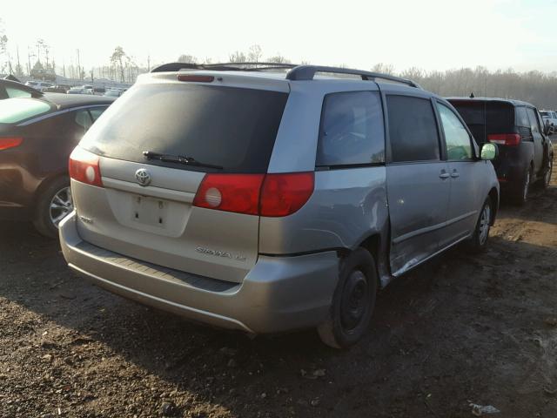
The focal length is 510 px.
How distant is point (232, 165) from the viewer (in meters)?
2.84

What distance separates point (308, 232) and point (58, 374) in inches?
69.0

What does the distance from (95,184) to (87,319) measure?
3.84 feet

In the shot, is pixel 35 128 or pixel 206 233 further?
pixel 35 128

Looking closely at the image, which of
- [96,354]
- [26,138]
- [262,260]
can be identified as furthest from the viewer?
[26,138]

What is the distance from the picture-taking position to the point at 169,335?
3.65 meters

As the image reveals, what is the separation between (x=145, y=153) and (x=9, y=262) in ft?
9.31

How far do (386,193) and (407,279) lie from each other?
1756mm

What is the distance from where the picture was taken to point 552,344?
3797 mm

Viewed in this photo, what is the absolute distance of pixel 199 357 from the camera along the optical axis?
3.38 metres

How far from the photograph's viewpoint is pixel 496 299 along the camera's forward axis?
15.3 ft

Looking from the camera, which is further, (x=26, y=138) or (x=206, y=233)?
(x=26, y=138)

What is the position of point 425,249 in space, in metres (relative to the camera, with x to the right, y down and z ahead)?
(1.28, 0.35, 4.50)

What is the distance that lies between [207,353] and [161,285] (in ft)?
2.35

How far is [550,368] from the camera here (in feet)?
11.3

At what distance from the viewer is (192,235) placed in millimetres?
2918

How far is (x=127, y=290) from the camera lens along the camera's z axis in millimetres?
3152

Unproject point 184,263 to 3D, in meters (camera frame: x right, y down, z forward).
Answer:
(-0.54, 0.31, 2.98)

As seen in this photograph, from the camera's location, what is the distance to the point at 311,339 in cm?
372

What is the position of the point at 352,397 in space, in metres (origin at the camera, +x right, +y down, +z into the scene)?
(0.44, 1.11, 3.03)

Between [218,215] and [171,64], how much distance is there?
155 centimetres

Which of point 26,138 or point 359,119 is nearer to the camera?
point 359,119

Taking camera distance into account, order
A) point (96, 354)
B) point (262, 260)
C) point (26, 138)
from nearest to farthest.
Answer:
1. point (262, 260)
2. point (96, 354)
3. point (26, 138)
